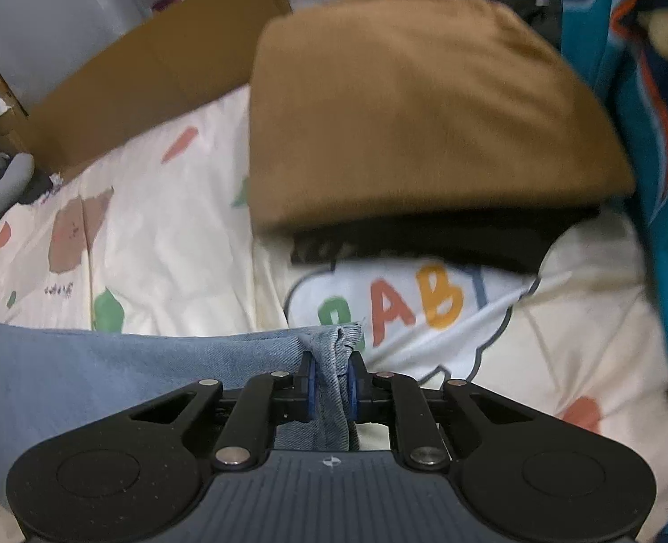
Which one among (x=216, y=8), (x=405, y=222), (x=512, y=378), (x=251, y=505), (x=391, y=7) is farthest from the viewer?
(x=216, y=8)

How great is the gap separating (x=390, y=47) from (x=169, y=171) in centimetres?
33.7

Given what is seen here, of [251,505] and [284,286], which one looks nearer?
[251,505]

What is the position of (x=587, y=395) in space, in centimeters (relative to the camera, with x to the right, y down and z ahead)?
(14.9, 7.1, 14.1)

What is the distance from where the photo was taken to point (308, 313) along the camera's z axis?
0.228 m

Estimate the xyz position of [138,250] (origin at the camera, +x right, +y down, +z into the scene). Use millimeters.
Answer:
(-220, -25, 326)

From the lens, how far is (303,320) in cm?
22.6

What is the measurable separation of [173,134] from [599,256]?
588mm

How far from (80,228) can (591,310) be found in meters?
0.631

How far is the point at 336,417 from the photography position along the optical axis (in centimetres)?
13.0

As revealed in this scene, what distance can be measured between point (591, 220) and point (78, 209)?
711 mm

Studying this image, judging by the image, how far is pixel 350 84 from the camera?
0.208 meters

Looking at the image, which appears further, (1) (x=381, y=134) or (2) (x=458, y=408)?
(1) (x=381, y=134)

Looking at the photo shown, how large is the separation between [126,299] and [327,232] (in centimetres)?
22.5

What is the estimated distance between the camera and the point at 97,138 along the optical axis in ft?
1.940

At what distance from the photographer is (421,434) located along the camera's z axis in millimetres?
63

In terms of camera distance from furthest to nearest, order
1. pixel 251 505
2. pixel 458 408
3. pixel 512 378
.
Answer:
pixel 512 378 → pixel 458 408 → pixel 251 505

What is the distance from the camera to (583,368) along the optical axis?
0.146m

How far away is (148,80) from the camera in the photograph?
467mm

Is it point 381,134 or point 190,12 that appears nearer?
point 381,134

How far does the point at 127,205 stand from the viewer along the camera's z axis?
0.393m

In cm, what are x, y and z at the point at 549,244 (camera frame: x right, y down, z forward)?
(15.1, -2.0, 19.7)

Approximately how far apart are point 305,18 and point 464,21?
0.537 ft
